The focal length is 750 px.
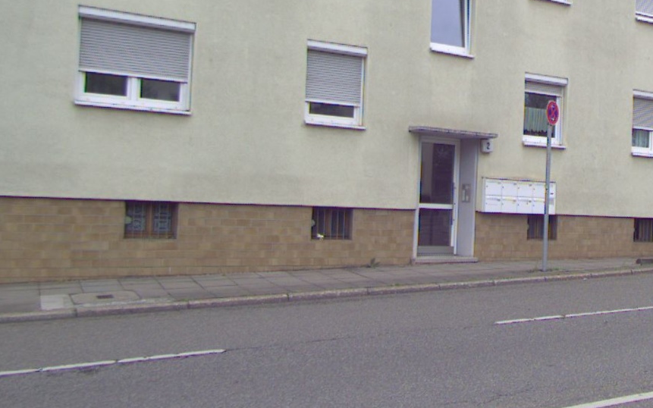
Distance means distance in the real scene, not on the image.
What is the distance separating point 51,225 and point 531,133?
8767mm

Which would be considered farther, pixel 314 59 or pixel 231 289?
pixel 314 59

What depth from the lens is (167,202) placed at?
12537 millimetres

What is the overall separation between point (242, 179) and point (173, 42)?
2313 millimetres

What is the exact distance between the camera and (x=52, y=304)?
32.2 ft

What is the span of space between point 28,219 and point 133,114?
2011 millimetres

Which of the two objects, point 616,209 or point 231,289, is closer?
point 231,289

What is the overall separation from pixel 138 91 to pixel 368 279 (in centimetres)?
459

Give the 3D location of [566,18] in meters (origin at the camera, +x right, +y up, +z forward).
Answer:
(4.99, 3.74, 14.92)

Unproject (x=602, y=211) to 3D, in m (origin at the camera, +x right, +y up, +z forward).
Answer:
(5.96, -0.17, 15.45)

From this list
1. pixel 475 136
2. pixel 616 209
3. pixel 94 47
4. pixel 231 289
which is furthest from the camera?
pixel 616 209

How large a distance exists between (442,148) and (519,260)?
3575 millimetres

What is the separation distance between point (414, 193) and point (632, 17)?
6481mm

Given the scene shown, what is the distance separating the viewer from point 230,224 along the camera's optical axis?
41.4ft

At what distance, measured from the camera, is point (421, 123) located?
43.7 feet

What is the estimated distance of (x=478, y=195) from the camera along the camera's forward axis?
1419 centimetres

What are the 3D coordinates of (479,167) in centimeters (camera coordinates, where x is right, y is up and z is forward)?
(297, 68, 1427)

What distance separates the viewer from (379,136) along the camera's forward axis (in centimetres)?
1349

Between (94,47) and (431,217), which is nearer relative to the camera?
(94,47)

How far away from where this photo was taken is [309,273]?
40.1ft

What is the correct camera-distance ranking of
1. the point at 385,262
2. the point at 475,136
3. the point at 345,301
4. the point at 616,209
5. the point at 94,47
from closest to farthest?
the point at 345,301 → the point at 94,47 → the point at 385,262 → the point at 475,136 → the point at 616,209

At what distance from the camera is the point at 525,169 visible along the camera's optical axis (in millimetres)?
14641

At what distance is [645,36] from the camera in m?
15.7
